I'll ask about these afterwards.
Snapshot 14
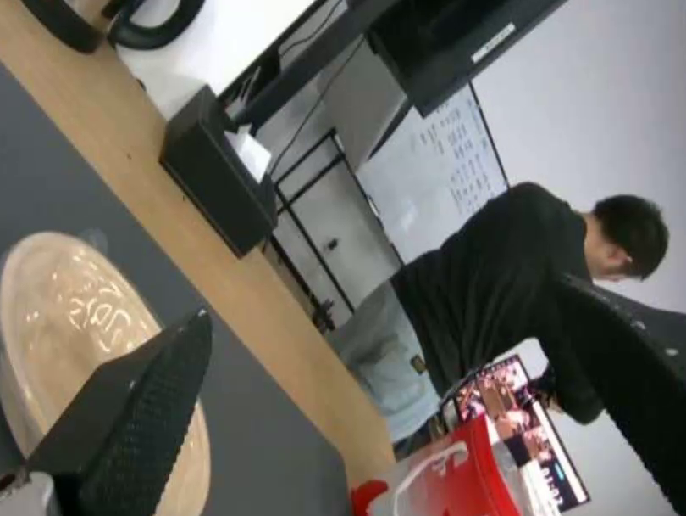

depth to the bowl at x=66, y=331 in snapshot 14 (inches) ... 13.3
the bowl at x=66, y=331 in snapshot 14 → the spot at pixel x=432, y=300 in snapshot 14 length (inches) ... 45.3
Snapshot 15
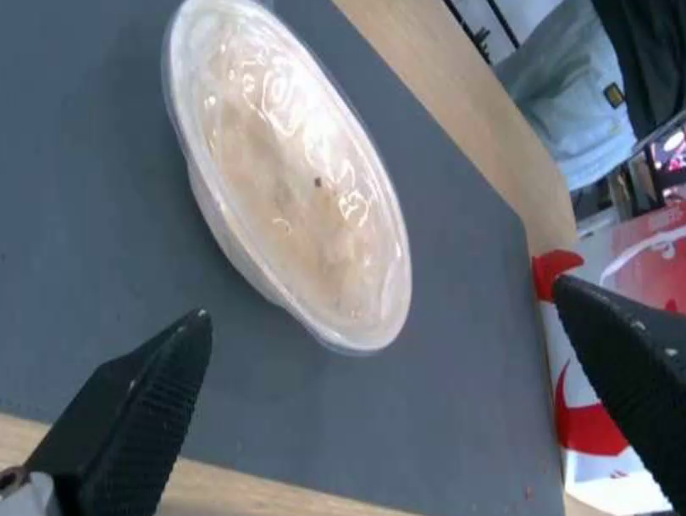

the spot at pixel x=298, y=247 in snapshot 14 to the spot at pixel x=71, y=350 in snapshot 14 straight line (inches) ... 109.3
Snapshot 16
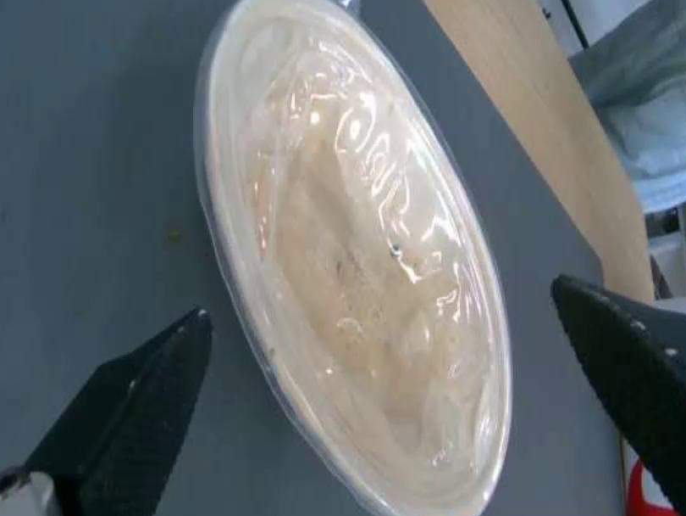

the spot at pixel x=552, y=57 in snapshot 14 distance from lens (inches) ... 102.6
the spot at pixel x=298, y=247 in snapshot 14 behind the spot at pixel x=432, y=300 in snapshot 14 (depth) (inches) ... 69.0
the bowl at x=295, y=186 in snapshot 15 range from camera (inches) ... 12.7
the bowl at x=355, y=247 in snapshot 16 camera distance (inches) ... 9.1
